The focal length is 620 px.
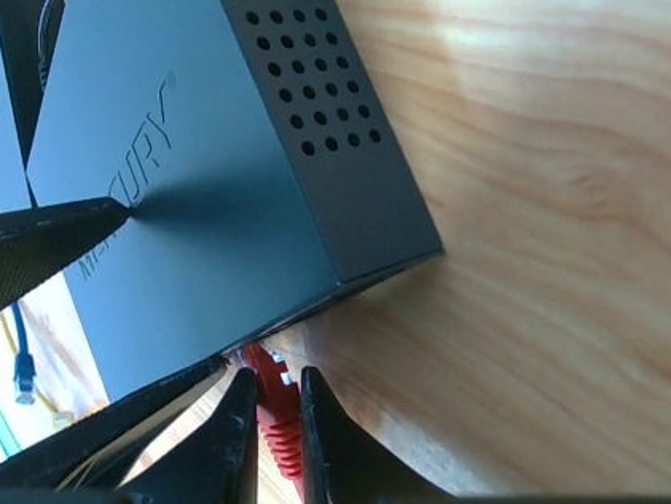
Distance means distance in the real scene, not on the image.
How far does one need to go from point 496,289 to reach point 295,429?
6.2cm

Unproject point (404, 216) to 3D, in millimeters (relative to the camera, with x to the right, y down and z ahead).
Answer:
(12, -6, 109)

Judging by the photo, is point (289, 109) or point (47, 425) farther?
point (47, 425)

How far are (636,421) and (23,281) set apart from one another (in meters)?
0.136

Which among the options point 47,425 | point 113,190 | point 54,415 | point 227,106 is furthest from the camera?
point 47,425

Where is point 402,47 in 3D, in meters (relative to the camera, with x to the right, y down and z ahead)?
(0.011, -0.035, 0.110)

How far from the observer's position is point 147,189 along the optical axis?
0.147m

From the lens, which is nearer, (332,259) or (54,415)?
(332,259)

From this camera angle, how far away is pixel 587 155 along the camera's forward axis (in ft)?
0.292

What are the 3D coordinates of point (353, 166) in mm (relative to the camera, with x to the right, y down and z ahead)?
(3, -14, 107)

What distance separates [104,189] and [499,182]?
11.3cm

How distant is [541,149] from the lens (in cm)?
9.4

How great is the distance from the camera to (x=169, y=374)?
16.6cm

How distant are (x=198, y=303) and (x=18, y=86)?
0.141 m

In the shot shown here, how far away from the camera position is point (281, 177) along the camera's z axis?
103 mm

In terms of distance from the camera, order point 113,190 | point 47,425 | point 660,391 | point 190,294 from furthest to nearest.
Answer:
point 47,425 > point 113,190 > point 190,294 > point 660,391

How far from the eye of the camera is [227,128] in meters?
0.113

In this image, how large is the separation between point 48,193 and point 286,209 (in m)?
0.142

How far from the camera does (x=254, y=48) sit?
10.4 centimetres

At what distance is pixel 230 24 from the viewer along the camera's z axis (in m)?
0.104

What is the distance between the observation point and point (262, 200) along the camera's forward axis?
109 millimetres

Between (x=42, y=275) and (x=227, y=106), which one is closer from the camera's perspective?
(x=227, y=106)
